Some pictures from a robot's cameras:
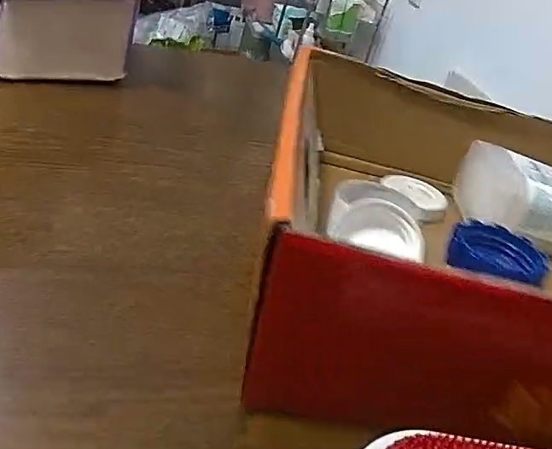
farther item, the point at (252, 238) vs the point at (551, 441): the point at (252, 238)
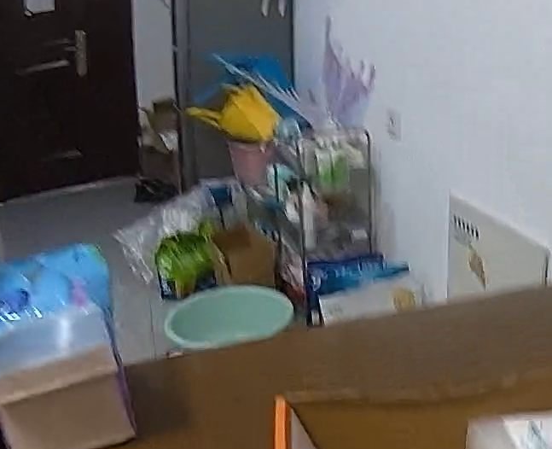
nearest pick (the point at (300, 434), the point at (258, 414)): the point at (300, 434)
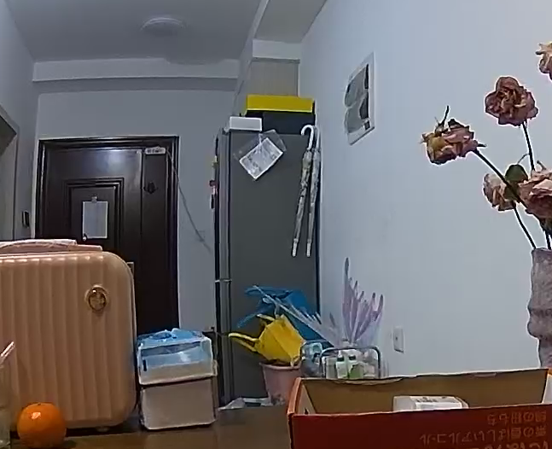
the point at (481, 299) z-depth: 167.7 cm
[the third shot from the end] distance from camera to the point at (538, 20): 123.4 cm
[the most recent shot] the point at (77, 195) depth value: 504.0 cm
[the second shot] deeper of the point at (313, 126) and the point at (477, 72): the point at (313, 126)
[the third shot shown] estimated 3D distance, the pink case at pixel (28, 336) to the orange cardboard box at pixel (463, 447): 55.8 cm
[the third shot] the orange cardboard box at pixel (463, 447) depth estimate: 52.8 cm
